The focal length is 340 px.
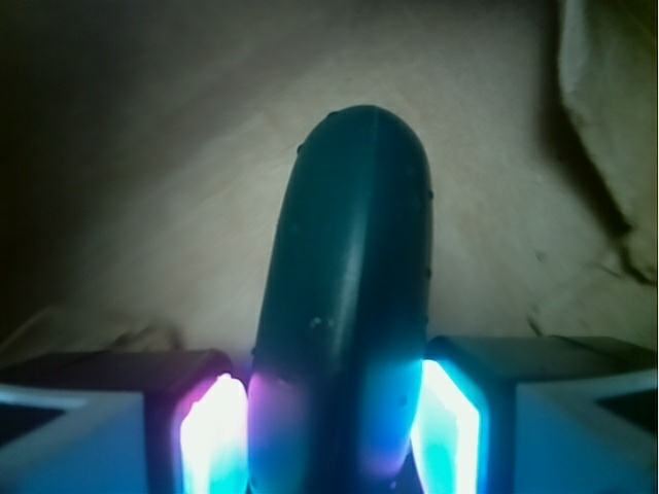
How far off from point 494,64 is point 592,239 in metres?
0.047

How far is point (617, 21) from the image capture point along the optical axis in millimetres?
70

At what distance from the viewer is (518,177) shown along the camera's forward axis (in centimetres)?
7.6

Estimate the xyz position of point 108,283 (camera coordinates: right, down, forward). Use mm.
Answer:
(-50, 8, 82)

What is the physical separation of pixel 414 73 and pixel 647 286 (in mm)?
73

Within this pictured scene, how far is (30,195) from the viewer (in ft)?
0.248

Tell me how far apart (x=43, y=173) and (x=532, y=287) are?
0.377 feet

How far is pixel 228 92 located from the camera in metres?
0.078

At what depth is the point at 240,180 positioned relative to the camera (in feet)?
0.266

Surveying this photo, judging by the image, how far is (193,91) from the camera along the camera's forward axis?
0.077 meters

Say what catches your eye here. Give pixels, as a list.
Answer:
- plastic pickle (350,298)

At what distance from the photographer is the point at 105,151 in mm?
77

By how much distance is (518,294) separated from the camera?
7.3 centimetres

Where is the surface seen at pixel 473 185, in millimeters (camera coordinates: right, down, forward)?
(37, -15, 77)

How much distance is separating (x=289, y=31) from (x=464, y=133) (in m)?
0.047
